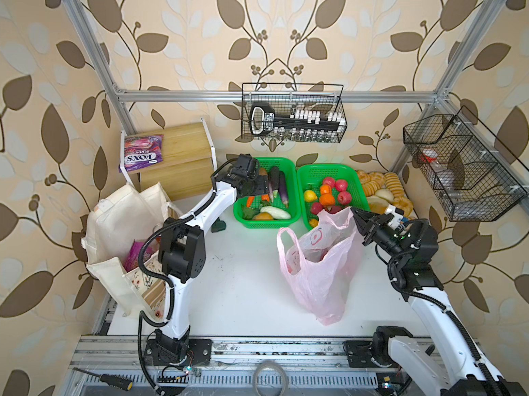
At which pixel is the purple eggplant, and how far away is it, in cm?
(283, 190), 112.6 cm
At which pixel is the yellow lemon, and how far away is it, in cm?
(309, 196), 108.0 cm
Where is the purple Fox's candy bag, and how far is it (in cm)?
(141, 151), 81.4 cm
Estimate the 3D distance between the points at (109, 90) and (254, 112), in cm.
53.7
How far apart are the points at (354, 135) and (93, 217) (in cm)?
102.3
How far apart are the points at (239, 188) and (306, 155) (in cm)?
56.9
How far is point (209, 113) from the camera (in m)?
1.000
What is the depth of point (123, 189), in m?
0.802
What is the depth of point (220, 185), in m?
0.671
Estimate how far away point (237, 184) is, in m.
0.681
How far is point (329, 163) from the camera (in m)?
1.196
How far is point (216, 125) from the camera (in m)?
1.041
